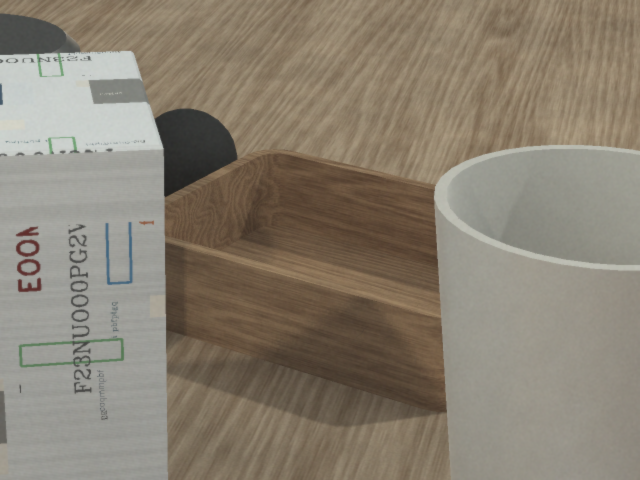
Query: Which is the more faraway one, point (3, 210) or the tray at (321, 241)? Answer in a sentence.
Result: The tray at (321, 241) is deeper.
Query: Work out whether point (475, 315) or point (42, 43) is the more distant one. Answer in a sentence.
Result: Point (42, 43) is deeper.
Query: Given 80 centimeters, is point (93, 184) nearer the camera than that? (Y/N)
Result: Y
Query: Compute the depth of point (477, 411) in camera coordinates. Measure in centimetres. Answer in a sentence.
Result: I'd say 41.4 centimeters.
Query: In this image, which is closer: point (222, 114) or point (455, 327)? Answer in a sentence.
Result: The closer one is point (455, 327).
